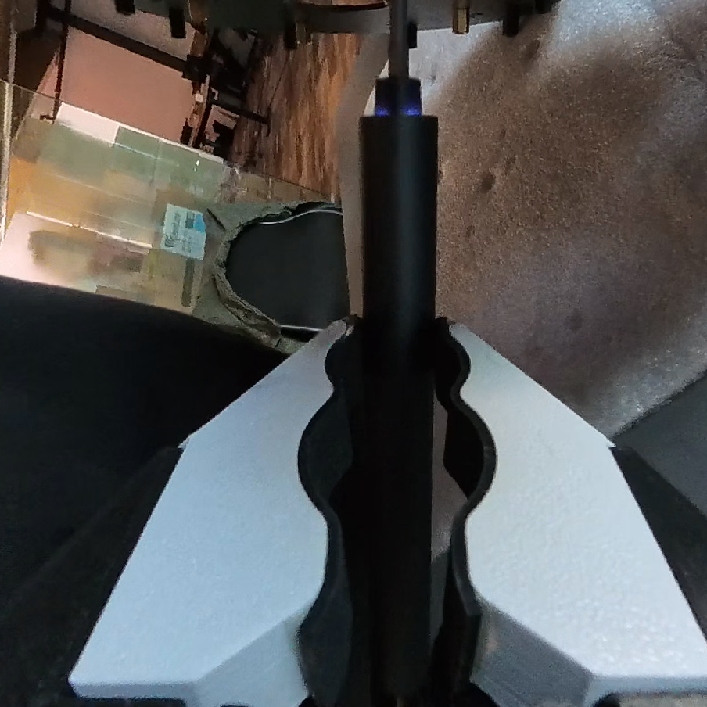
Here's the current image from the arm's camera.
Can you tell how far the point at (x=421, y=533) is from the camera? A rough figure will do.
Answer: 6in.
Could you tell me how far apart the point at (x=242, y=287) and the black electric screwdriver @ (x=396, y=274) really are? A rough figure will do.
Answer: 64in.
Find the depth of the point at (x=334, y=384). A rough figure will do.
Answer: 4in.
Check which of the point at (x=242, y=287) and the black electric screwdriver @ (x=396, y=274) is farther from the camera.
Answer: The point at (x=242, y=287).
